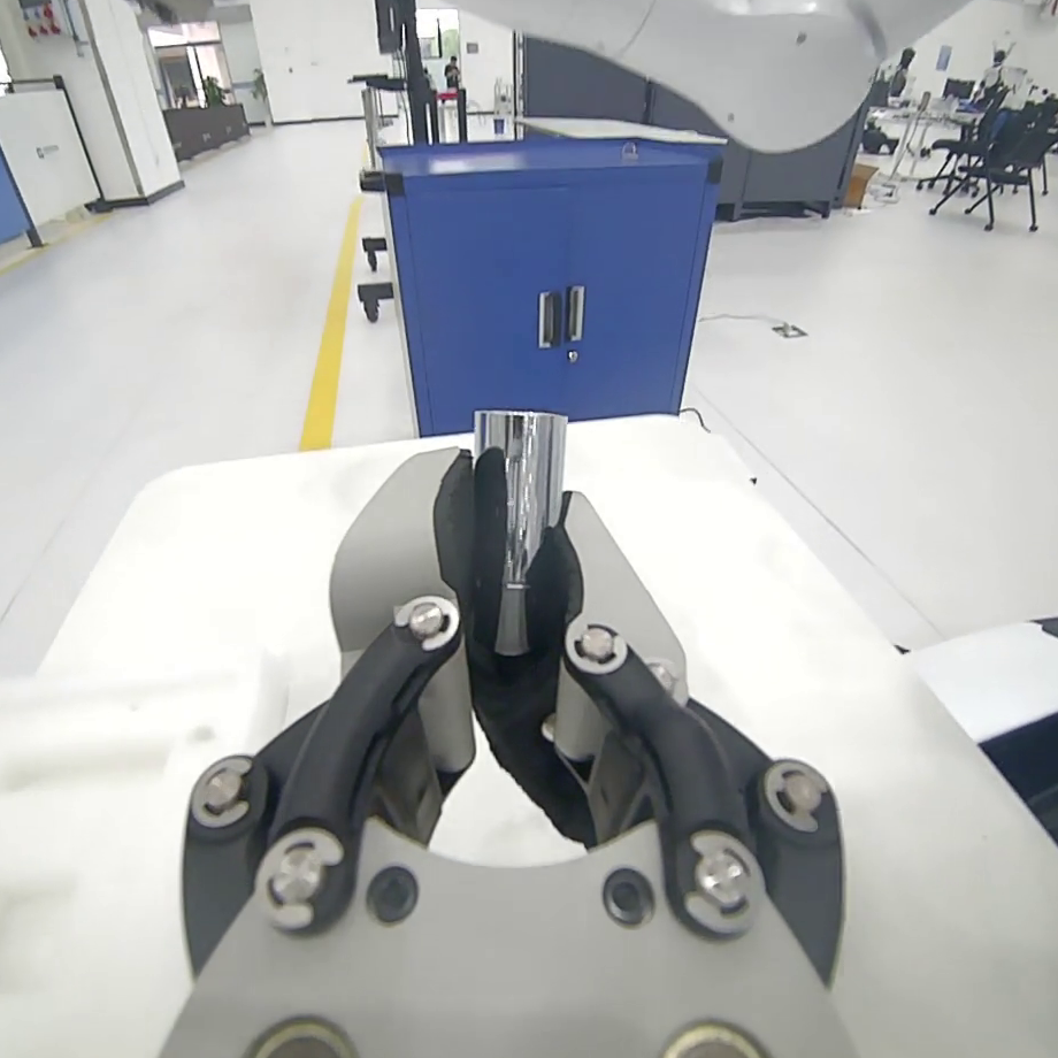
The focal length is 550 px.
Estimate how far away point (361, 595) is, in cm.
9.3
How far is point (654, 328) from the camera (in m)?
1.17
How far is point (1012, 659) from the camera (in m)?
0.66
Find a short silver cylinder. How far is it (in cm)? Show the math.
Location: (516, 441)
Edge pixels: (510, 654), (521, 411)
Size in the image = sqrt((521 - 510)^2 + (654 - 411)^2) = 243 px
Actual size: about 4.9 cm
Depth = focal length * actual size / size in the image = 550 * 4.9 / 243 = 11.1 cm
